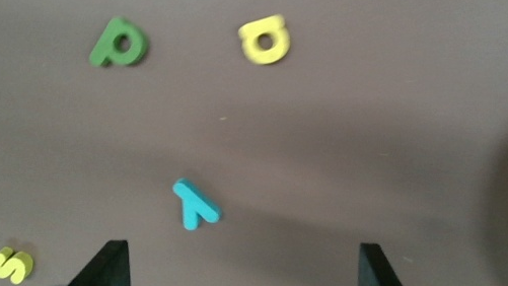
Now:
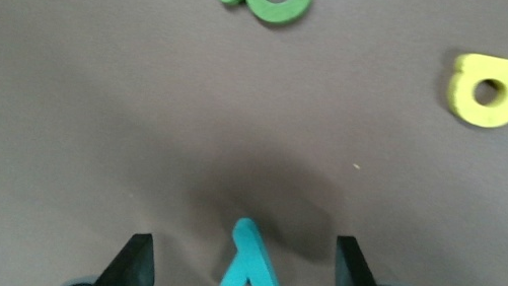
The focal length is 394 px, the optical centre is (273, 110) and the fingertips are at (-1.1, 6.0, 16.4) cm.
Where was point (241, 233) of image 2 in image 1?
[179, 188]
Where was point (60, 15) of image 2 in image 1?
[20, 116]
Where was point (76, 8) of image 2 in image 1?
[26, 107]
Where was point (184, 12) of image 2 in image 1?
[82, 80]
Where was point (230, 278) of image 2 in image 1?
[187, 217]
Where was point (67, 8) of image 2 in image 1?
[22, 110]
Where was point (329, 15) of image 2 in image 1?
[160, 42]
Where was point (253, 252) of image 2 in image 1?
[190, 195]
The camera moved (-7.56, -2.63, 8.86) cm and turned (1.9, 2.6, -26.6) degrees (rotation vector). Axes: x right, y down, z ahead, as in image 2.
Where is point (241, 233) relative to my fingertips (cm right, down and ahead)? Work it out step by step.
Match in image 1: (179, 188)
Lens distortion: small
Without the rotation = (179, 188) rotated by (-1.9, -2.6, 26.6) degrees = (131, 147)
Parallax in x = 131 − 241 = -110 px
Pixels from centre = 131 − 273 = -142 px
Depth = (focal length × move right − pixels from centre × move ahead) / parallax = (394 × (-7.56) − (-142) × 8.86) / (-110) = (-2978.64 − (-1258.12)) / (-110) = -1720.52 / (-110) = 15.6 cm
Right of the camera = (x − centre x) × depth / focal length = (241 − 273) × 15.6 / 394 = -1.3 cm
Down from the camera = (y − centre y) × depth / focal length = (233 − 110) × 15.6 / 394 = 4.9 cm
Offset = (right, down, depth) − fingertips = (-1.3, 4.9, 15.6) − (-1.1, 6.0, 16.4) = (-0.2, -1.1, -0.8) cm
Between the fingers? maybe
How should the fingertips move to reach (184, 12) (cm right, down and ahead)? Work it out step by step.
Match in image 1: (82, 80)
Lens distortion: small
Without the rotation = (82, 80) rotated by (-1.9, -2.6, 26.6) degrees = (93, 4)
Parallax in x = 93 − 184 = -91 px
Pixels from centre = 93 − 273 = -180 px
Depth = (focal length × move right − pixels from centre × move ahead) / parallax = (394 × (-7.56) − (-180) × 8.86) / (-91) = (-2978.64 − (-1594.8)) / (-91) = -1383.84 / (-91) = 15.2 cm
Right of the camera = (x − centre x) × depth / focal length = (184 − 273) × 15.2 / 394 = -3.4 cm
Down from the camera = (y − centre y) × depth / focal length = (12 − 110) × 15.2 / 394 = -3.8 cm
Offset = (right, down, depth) − fingertips = (-3.4, -3.8, 15.2) − (-1.1, 6.0, 16.4) = (-2.3, -9.8, -1.2) cm
Between the fingers? no
